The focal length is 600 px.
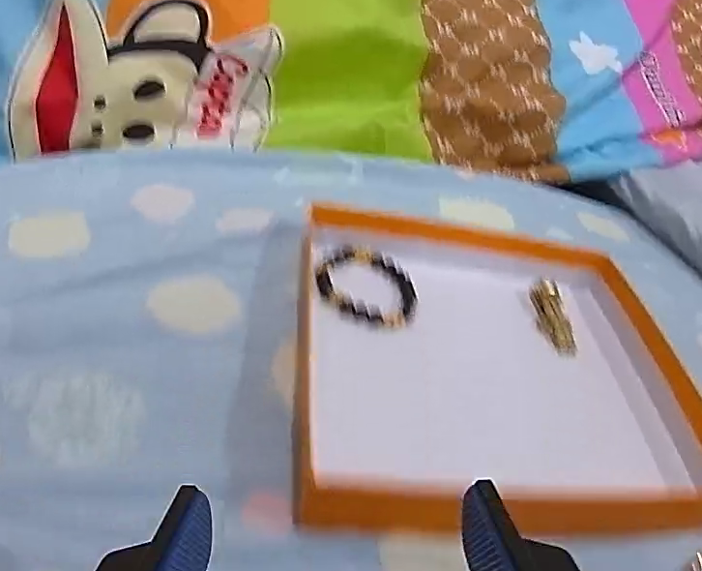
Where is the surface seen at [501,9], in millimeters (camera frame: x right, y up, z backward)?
(152, 281, -545)

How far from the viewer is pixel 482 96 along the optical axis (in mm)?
530

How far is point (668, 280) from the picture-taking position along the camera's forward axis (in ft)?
1.484

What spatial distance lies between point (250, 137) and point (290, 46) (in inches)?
3.33

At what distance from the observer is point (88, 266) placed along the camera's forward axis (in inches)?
12.23

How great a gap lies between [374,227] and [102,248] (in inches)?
6.54

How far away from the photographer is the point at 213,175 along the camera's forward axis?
42.4 cm

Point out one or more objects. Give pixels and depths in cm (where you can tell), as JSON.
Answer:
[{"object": "orange-rimmed tray", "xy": [672, 370], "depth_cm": 30.1}, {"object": "black bead bracelet", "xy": [367, 289]}]

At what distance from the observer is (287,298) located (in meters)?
0.324

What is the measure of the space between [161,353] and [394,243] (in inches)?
6.58

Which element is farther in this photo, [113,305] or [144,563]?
[113,305]

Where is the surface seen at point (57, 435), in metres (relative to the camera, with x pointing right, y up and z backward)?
(-0.122, -0.060, -0.220)

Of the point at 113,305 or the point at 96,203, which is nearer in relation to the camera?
the point at 113,305

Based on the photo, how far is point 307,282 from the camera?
0.310 meters

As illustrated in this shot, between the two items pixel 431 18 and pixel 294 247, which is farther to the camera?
pixel 431 18

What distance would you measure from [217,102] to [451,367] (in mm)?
299

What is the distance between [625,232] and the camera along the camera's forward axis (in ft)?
1.682

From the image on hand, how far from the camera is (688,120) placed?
0.625 m
